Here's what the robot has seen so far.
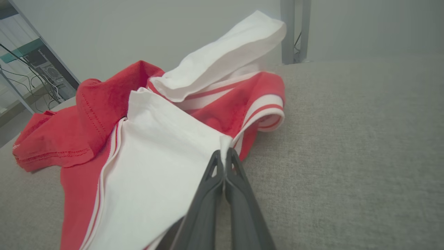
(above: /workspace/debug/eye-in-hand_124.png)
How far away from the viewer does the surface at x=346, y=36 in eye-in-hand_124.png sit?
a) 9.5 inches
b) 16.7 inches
b

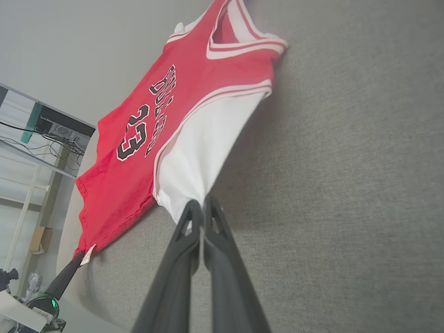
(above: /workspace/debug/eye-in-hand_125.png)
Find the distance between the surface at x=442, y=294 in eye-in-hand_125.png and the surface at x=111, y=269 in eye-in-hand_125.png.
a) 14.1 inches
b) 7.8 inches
a

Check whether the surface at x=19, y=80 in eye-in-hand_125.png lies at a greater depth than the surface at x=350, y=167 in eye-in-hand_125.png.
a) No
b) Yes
b

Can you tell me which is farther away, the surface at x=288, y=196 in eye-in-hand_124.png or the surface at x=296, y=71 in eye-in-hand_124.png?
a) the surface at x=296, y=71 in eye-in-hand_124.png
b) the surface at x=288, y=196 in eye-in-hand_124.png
a

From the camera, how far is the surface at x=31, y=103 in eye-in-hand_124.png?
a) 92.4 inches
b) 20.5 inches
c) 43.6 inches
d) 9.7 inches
c

